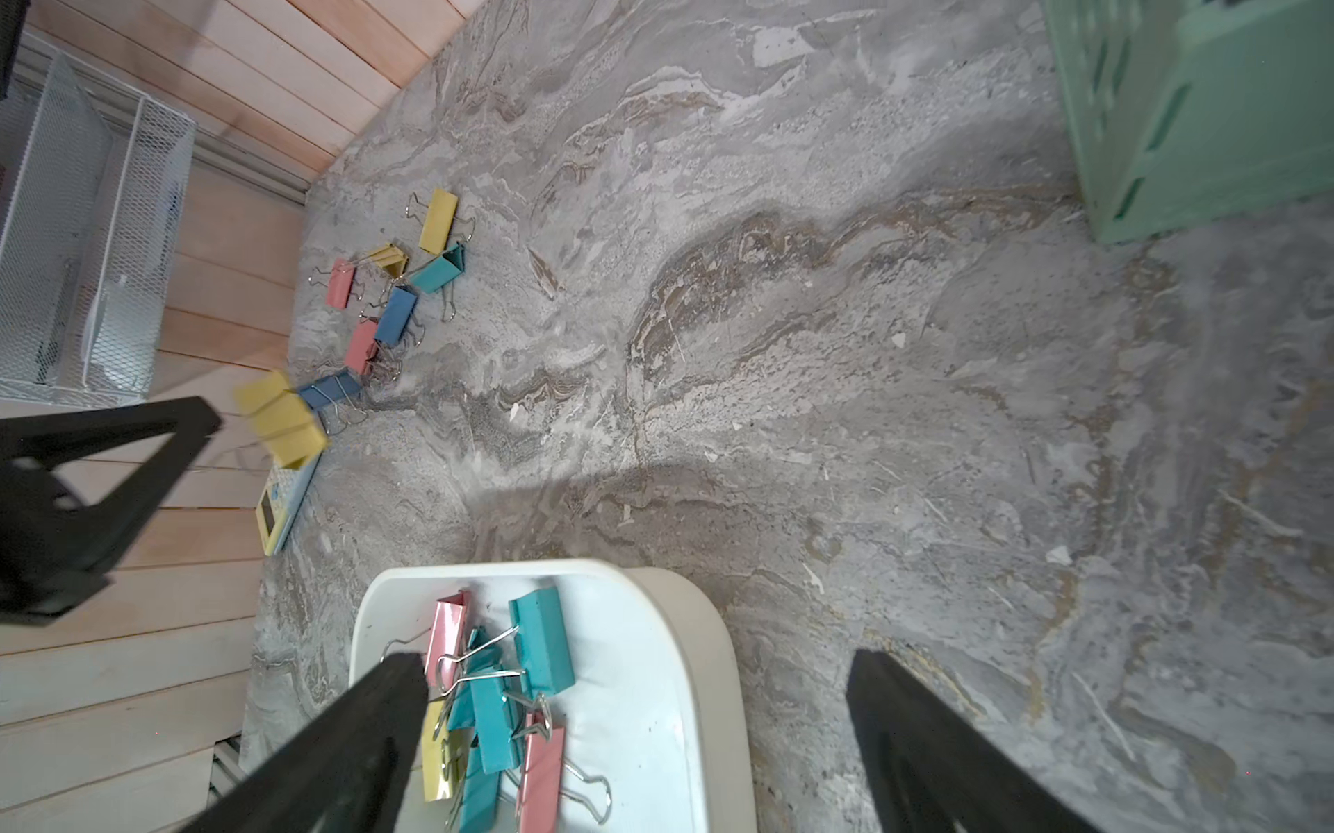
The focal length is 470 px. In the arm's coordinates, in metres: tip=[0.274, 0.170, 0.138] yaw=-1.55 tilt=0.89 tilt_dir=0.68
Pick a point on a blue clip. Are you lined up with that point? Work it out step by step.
Blue clip: pixel (400, 305)
Spot straight below the gripper: (828, 594)
Gap right in the image ~ -0.366 m
Gap up in the image ~ 0.208 m
Image right, in the arm's axes = (cos(yaw), sin(yaw)) = (cos(-1.55), sin(-1.55)) = (0.021, -1.000)
Image up, in the arm's axes = (-sin(yaw), cos(yaw)) = (1.000, 0.021)
Move = gap right * image right + gap up * image up = -0.366 * (0.021, -1.000) + 0.208 * (1.000, 0.021) = (0.200, 0.370) m
Target = tip + move = (0.274, 0.170) + (0.200, 0.370) = (0.474, 0.540) m
Length of the move = sqrt(0.200**2 + 0.370**2) = 0.421 m
Lined up (within 0.02 m)? 0.421 >= 0.02, so no
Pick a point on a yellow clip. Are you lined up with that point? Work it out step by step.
Yellow clip: pixel (442, 209)
Spot straight below the gripper: (828, 594)
Gap right in the image ~ -0.308 m
Gap up in the image ~ 0.278 m
Image right, in the arm's axes = (cos(yaw), sin(yaw)) = (cos(-1.55), sin(-1.55)) = (0.021, -1.000)
Image up, in the arm's axes = (-sin(yaw), cos(yaw)) = (1.000, 0.021)
Move = gap right * image right + gap up * image up = -0.308 * (0.021, -1.000) + 0.278 * (1.000, 0.021) = (0.272, 0.314) m
Target = tip + move = (0.274, 0.170) + (0.272, 0.314) = (0.546, 0.484) m
Length of the move = sqrt(0.272**2 + 0.314**2) = 0.415 m
Lined up (within 0.02 m)? 0.415 >= 0.02, so no
